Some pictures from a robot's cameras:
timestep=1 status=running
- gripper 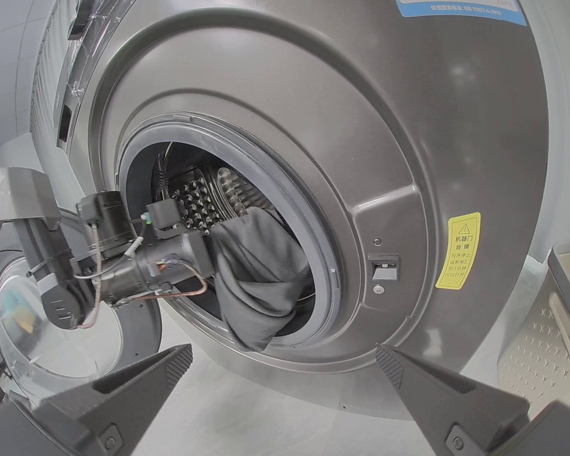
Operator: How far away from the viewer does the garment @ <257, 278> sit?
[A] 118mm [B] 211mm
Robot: [B]
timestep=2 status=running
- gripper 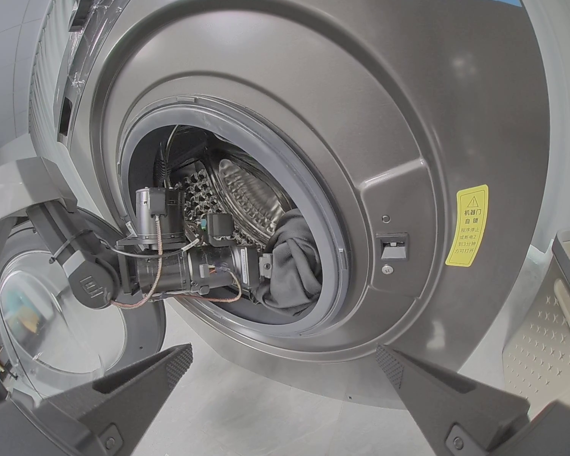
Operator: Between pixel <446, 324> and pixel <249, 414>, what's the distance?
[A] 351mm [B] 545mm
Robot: [B]
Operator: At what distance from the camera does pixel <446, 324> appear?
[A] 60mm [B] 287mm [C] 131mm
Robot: [C]
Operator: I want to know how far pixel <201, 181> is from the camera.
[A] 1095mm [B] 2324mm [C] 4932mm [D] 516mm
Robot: [D]
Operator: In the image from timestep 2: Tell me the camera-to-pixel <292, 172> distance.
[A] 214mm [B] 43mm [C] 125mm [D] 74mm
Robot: [C]
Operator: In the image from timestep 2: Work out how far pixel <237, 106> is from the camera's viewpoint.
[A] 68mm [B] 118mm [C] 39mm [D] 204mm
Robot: [B]
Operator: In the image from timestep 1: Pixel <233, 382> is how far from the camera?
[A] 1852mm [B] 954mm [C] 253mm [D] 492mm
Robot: [D]
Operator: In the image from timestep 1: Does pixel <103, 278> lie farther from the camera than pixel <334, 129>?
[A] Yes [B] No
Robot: [A]
